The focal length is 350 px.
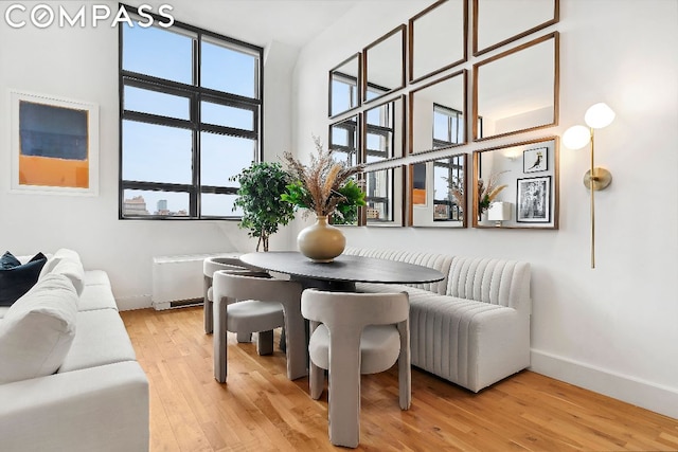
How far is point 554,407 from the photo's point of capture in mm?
2080

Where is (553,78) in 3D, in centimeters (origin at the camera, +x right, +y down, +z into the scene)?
(156, -107, 252)

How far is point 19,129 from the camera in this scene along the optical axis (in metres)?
3.73

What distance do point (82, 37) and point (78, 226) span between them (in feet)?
7.25

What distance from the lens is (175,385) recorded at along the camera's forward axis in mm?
2303

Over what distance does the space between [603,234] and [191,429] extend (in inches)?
108

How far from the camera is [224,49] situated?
17.1ft

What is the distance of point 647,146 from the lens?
2111 mm

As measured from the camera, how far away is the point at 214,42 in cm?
509

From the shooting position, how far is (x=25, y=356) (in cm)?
120

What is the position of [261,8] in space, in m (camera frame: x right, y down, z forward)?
(-1.00, -2.79, 4.45)

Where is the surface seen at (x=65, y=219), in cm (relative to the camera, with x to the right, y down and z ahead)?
(-313, -7, 397)

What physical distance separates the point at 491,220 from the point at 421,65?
1768 mm

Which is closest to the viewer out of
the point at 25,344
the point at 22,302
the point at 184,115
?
the point at 25,344

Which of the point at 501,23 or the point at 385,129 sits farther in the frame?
the point at 385,129

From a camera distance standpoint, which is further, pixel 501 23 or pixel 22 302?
pixel 501 23

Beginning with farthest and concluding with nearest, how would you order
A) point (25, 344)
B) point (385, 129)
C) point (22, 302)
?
point (385, 129) > point (22, 302) > point (25, 344)

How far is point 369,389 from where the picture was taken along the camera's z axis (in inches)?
90.4

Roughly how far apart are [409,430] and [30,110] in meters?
4.83

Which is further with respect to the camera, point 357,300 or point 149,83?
point 149,83

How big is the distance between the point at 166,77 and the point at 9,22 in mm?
1557

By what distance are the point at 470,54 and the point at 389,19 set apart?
52.1 inches

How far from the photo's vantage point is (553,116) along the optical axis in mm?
2520
